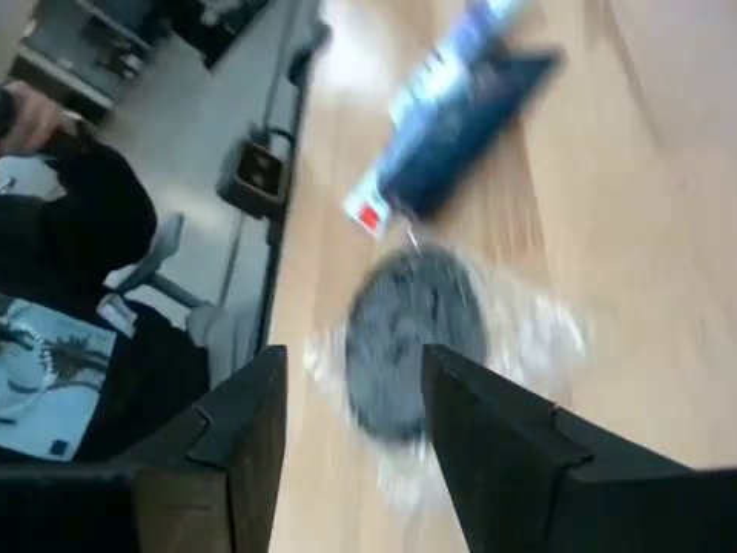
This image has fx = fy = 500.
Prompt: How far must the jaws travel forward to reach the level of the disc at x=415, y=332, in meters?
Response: Still 0.115 m.

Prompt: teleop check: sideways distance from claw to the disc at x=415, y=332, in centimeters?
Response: 4.2 cm to the right or so.

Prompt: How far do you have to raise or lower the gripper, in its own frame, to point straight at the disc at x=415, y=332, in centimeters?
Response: Move 5.0 cm down.

